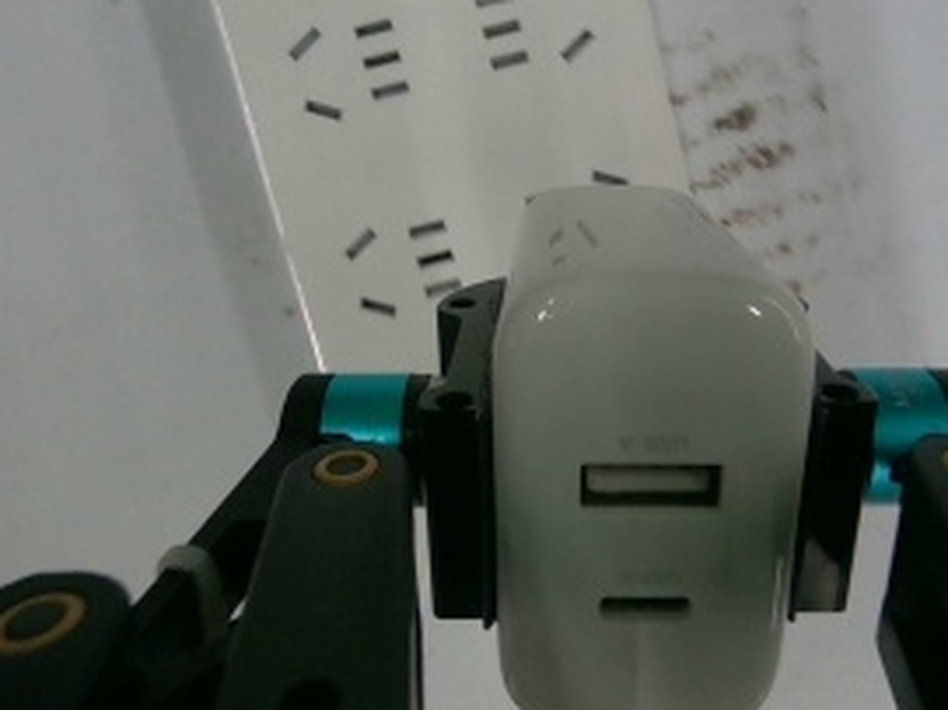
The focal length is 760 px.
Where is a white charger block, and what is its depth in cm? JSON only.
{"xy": [652, 341], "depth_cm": 7.1}
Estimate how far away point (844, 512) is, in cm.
8.0
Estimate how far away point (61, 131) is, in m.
0.182
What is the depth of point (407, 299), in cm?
16.1
